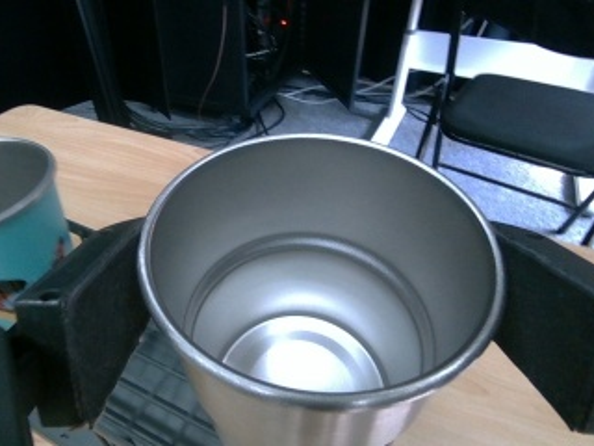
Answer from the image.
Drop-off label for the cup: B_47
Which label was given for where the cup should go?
The cup should go to B_47.
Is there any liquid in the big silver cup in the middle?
No, the silver cup is empty.
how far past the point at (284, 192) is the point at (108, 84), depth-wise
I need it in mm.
1300
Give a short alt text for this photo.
Empty metal cup between gripper fingers
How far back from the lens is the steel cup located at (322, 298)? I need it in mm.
135
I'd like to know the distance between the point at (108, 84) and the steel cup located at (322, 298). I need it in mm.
1547
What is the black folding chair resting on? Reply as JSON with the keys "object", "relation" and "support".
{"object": "black folding chair", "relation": "on", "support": "floor"}
